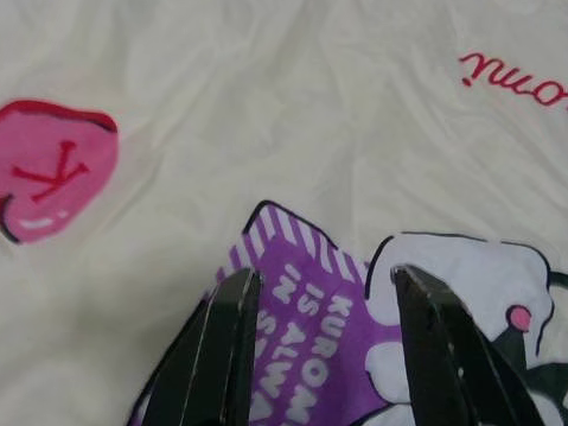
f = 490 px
[request] Range to the pink heart at (x=32, y=166) (cm)? Use a full sentence.
[reply] From the look of it, the pink heart at (x=32, y=166) is 17.2 cm from the camera.
[request] The spot at pixel (x=83, y=255) and the spot at pixel (x=432, y=16): which one is nearer to the camera? Use a full sentence.
[reply] Comparing how far the spot at pixel (x=83, y=255) and the spot at pixel (x=432, y=16) are from the camera, the nearer is the spot at pixel (x=83, y=255).
[request] What's the camera's distance to the spot at pixel (x=27, y=268) (cm)? Use a full sentence.
[reply] The photo places the spot at pixel (x=27, y=268) at a depth of 15.9 cm.
[request] Tell me the distance from the viewpoint to the spot at pixel (x=260, y=252). Measure in cm. Use a full sentence.
[reply] From where the picture was taken, the spot at pixel (x=260, y=252) is about 17.6 cm away.
[request] Is the distance from the camera to the spot at pixel (x=240, y=122) smaller than the distance from the camera to the spot at pixel (x=142, y=221)? (Y/N)
[reply] N
[request] Now find how far the spot at pixel (x=432, y=16) is from the pink heart at (x=32, y=166). Measure in cm. Use a full sentence.
[reply] Measured point to point, the pink heart at (x=32, y=166) and the spot at pixel (x=432, y=16) are 22.9 cm apart.
[request] How far away from the viewer does the spot at pixel (x=288, y=198) sit (cm)? Use a full sentence.
[reply] The estimated depth of the spot at pixel (x=288, y=198) from the camera is 19.0 cm.
[request] For the log: distance between the spot at pixel (x=142, y=221) and the spot at pixel (x=260, y=252) (cm)? Use a full sentence.
[reply] The distance separating the spot at pixel (x=142, y=221) and the spot at pixel (x=260, y=252) is roughly 4.3 cm.
